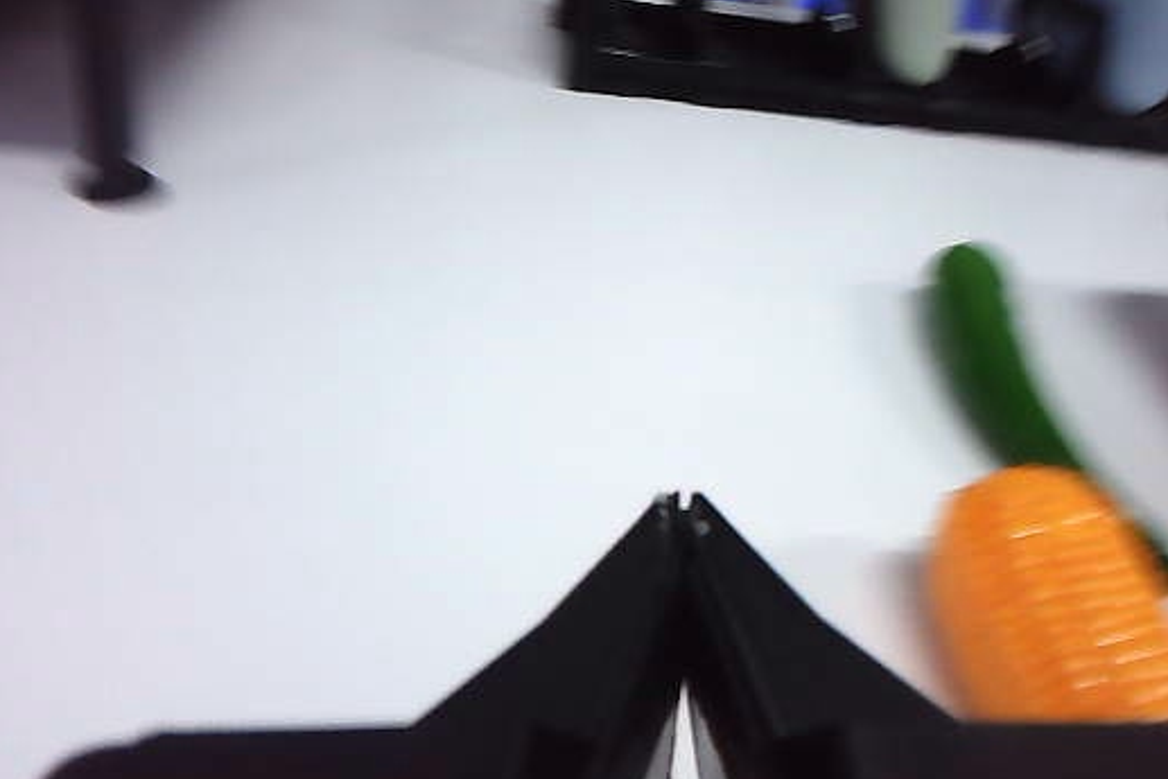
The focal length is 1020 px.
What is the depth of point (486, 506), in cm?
28.1
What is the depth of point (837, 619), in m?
0.27
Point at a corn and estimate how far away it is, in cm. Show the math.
Location: (1071, 601)
Endpoints: (957, 676), (1159, 575)
Size in pixels = √((1159 − 957)² + (676 − 575)²) = 226 px
Real size ≈ 5.4 cm
Distance from the camera = focal length × real size ÷ size in pixels = 1020 × 5.4 ÷ 226 = 24.4 cm
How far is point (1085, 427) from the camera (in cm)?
37.1
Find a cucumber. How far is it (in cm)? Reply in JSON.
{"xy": [1004, 380], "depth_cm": 35.4}
